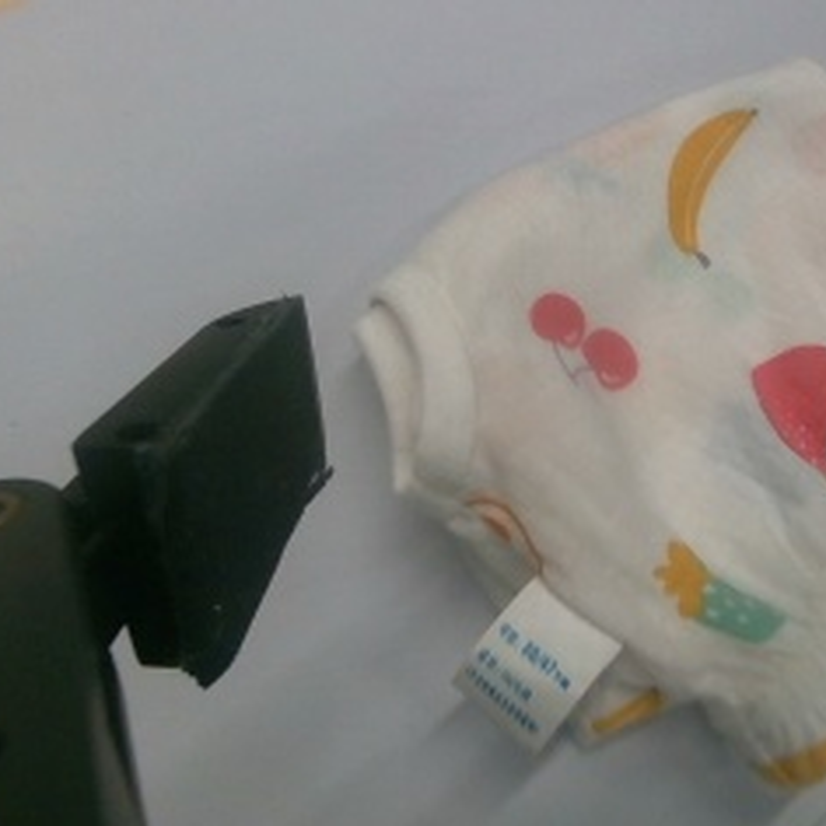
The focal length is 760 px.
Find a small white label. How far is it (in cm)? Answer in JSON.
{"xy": [537, 663], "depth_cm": 13.5}
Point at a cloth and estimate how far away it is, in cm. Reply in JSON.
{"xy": [659, 421], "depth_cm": 17.5}
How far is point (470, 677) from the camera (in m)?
0.14
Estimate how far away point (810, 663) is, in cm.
14.3
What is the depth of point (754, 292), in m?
0.19
